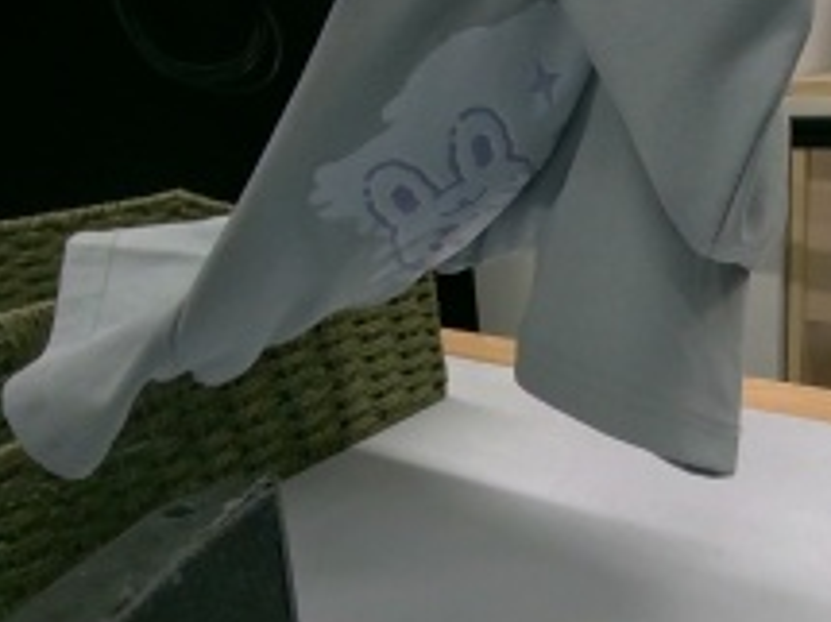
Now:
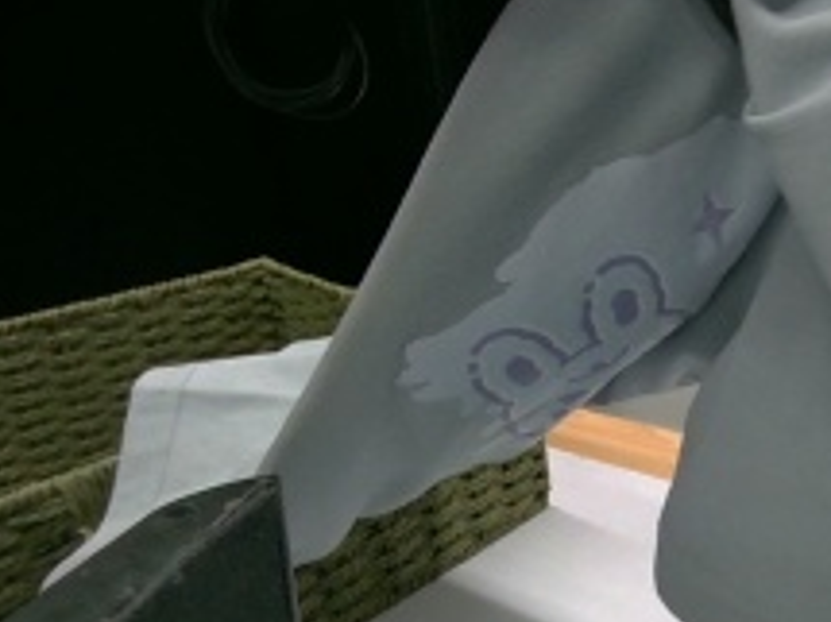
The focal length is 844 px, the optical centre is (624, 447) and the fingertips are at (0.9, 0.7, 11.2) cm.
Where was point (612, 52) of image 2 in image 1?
out of view
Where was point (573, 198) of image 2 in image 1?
[438, 57]
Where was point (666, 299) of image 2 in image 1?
[513, 146]
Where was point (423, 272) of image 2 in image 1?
[326, 109]
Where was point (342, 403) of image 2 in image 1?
[260, 222]
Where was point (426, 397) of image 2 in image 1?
[330, 215]
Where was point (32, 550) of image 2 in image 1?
out of view
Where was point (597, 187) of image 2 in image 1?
[454, 49]
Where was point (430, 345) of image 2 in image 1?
[333, 170]
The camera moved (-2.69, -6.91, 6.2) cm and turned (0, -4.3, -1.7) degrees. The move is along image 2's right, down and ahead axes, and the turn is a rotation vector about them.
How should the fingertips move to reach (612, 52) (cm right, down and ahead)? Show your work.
Match in image 1: out of view, so can't triangulate
Estimated depth ≈ 16.6 cm
Right of the camera = (x - centre x) · depth / focal length = (612 - 624) · 16.6 / 844 = -0.2 cm
Down from the camera = (y - centre y) · depth / focal length = (52 - 447) · 16.6 / 844 = -7.8 cm
From the fingertips = (right, down, depth) - fingertips = (-0.2, -7.8, 16.6) - (0.9, 0.7, 11.2) = (-1.1, -8.5, 5.4) cm
Between the fingers? no
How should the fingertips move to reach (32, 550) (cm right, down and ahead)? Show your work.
Match in image 1: out of view, so can't triangulate
Estimated depth ≈ 27.8 cm
Right of the camera ≈ -19.7 cm
Down from the camera ≈ 3.5 cm
From the fingertips = (right, down, depth) - fingertips = (-19.7, 3.5, 27.8) - (0.9, 0.7, 11.2) = (-20.6, 2.8, 16.6) cm
Between the fingers? no
